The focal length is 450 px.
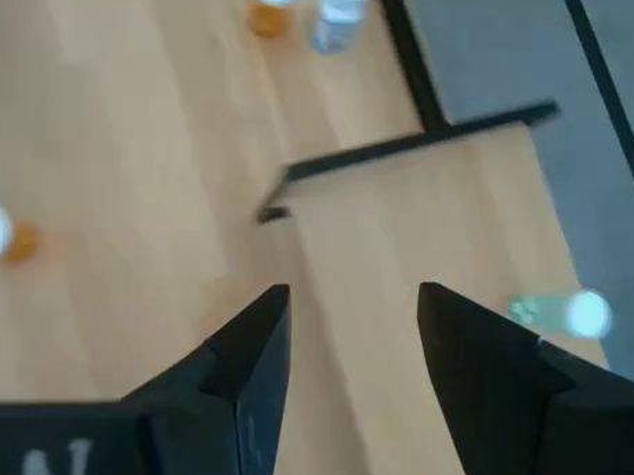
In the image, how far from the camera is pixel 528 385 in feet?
0.203

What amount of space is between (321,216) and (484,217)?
0.120 metres

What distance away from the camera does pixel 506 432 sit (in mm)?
68

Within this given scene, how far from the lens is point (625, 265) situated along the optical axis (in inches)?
59.75

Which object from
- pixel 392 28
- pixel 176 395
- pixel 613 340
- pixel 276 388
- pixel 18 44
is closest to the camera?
pixel 176 395

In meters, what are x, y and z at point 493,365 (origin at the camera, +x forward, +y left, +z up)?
(0.071, -0.028, -0.020)

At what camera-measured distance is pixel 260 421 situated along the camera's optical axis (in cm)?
7.7

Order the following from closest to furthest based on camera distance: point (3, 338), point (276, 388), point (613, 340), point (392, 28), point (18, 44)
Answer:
point (276, 388) → point (3, 338) → point (18, 44) → point (392, 28) → point (613, 340)

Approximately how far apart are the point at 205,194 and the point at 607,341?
1.528m

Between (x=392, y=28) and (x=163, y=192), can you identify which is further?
(x=392, y=28)

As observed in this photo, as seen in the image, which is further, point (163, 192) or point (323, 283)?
point (163, 192)

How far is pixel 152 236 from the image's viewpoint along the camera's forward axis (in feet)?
1.352

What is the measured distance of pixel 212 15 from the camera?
1.478 feet

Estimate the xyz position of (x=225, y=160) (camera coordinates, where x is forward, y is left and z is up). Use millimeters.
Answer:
(435, 90, 75)

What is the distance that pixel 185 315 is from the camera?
41.0 centimetres

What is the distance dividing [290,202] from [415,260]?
94 mm

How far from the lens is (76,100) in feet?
1.352

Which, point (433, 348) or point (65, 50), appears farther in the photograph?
point (65, 50)

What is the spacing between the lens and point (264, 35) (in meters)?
0.459

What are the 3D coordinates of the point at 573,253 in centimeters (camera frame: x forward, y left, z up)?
(147.7, -84.9, -5.2)

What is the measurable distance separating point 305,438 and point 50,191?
32.7 centimetres

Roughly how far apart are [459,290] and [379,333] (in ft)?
0.215

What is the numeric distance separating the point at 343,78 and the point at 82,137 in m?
0.266
